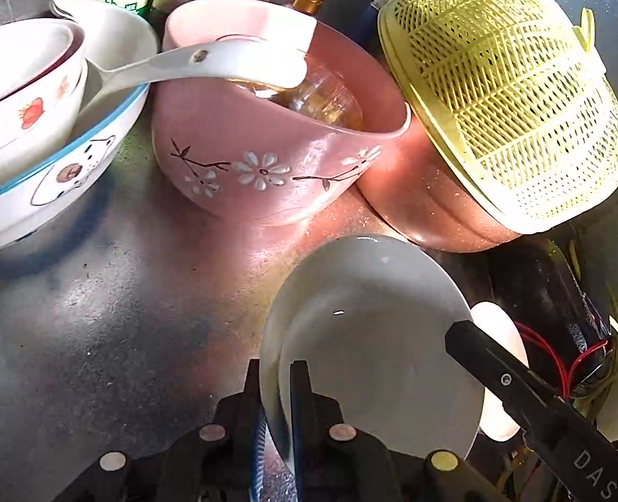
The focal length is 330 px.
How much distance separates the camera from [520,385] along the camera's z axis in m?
0.10

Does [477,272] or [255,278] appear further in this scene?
[477,272]

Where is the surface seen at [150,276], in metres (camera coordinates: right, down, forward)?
(-0.093, 0.013, 0.175)

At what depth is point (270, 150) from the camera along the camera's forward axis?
143mm

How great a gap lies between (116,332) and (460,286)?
0.31 metres

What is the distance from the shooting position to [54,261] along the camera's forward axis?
0.488 ft

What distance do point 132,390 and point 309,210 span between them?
0.480 ft

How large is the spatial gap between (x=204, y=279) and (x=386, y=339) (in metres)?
0.11

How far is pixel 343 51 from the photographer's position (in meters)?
0.22

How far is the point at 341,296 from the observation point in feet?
0.47

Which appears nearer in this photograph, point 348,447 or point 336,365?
point 348,447

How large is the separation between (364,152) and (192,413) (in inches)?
6.37

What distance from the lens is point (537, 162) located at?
0.16 meters

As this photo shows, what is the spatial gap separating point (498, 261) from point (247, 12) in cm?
35.3

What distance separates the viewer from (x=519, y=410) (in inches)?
3.65

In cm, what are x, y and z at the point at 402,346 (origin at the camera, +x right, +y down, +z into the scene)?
(4.8, 4.7, 15.4)

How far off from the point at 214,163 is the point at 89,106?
79 mm

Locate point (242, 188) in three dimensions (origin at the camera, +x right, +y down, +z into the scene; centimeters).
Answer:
(-3.4, -3.3, 16.6)

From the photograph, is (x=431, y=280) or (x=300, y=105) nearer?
(x=431, y=280)

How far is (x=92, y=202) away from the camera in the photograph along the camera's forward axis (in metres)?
0.18

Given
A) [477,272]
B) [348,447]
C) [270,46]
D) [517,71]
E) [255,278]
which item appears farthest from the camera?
[477,272]

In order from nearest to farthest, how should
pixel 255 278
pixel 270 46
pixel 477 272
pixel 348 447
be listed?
pixel 348 447 < pixel 270 46 < pixel 255 278 < pixel 477 272

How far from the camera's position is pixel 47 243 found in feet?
0.49
